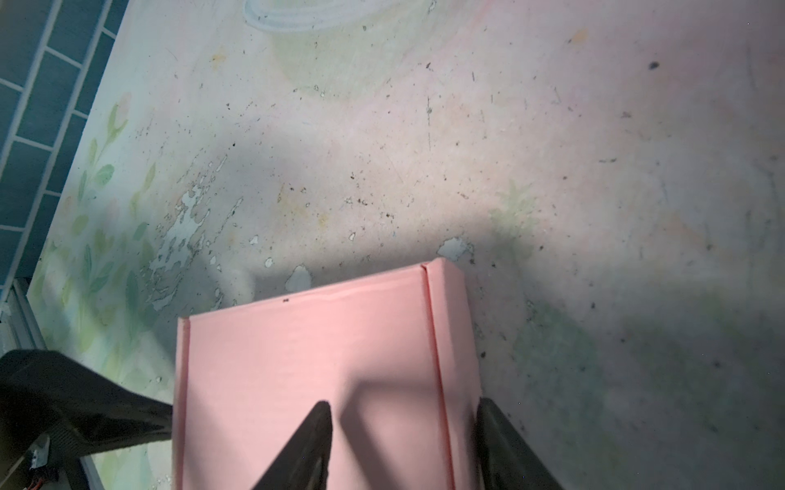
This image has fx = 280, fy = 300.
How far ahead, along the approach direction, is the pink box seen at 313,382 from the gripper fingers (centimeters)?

1.6 centimeters

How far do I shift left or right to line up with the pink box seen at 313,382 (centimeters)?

Left by 3.3 centimeters

